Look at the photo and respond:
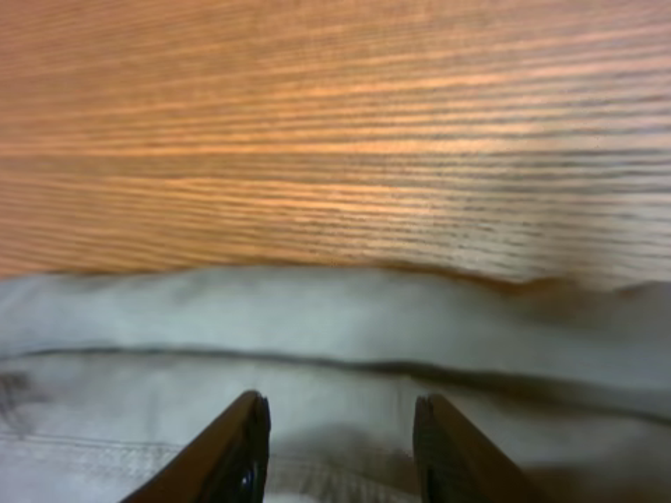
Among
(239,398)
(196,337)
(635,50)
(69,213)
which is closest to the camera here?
(239,398)

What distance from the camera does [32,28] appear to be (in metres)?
0.240

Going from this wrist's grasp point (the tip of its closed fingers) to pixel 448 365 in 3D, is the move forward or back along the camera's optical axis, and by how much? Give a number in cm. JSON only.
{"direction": "forward", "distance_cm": 4.7}

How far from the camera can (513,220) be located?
0.456 ft

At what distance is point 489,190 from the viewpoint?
0.142 m

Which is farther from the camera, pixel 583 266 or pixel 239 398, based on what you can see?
pixel 583 266

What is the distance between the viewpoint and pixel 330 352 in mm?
159

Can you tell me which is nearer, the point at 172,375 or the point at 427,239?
the point at 427,239

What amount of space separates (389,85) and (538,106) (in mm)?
49

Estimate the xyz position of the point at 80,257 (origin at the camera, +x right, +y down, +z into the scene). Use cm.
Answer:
(-12.6, 0.3, 22.3)

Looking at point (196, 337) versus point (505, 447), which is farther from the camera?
point (196, 337)

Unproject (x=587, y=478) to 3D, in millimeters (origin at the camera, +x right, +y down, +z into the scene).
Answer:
(69, 62, 122)

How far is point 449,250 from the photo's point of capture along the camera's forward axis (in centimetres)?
14.8

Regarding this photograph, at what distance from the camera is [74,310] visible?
204 millimetres

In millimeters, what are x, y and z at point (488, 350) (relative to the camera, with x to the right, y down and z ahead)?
(46, 30, 137)

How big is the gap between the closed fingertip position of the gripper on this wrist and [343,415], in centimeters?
6.0

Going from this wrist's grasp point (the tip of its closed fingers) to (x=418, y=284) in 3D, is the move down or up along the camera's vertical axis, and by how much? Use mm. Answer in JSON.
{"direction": "up", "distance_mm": 24}

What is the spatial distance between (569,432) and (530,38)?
0.117m

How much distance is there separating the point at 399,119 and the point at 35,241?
7.98 inches

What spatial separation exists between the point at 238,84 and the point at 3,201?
0.541 ft

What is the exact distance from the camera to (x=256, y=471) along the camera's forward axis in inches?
3.47

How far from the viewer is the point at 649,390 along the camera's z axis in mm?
121

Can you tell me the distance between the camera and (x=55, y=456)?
0.197m

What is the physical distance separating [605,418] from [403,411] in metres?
0.057

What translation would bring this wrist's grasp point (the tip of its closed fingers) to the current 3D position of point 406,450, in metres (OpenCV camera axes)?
(0.021, 0.028, 0.047)

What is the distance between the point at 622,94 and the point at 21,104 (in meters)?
0.280

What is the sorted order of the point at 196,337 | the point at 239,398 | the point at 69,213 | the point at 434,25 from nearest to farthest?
the point at 239,398
the point at 434,25
the point at 196,337
the point at 69,213
